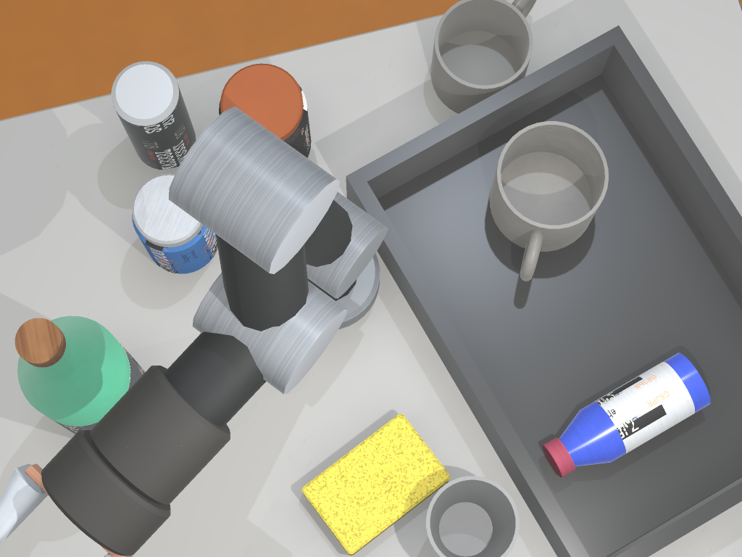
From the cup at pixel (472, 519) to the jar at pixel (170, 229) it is 0.34 m.
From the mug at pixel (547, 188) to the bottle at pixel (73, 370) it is 0.47 m.
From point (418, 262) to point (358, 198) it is 0.09 m.
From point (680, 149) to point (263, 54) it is 0.98 m.
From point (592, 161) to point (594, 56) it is 0.09 m.
